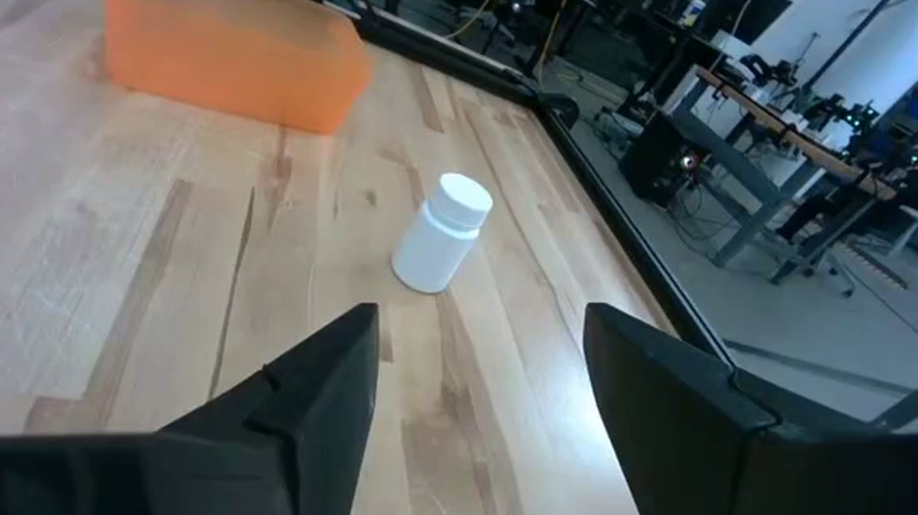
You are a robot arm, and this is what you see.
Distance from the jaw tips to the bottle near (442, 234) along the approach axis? 197 millimeters
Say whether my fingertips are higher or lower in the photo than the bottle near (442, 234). lower
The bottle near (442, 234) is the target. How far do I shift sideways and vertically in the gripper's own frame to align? left: 12 millimeters; down: 50 millimeters
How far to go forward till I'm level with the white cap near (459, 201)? 193 millimeters
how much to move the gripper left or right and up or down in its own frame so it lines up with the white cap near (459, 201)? left: 2 millimeters; down: 29 millimeters
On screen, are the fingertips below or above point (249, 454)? above
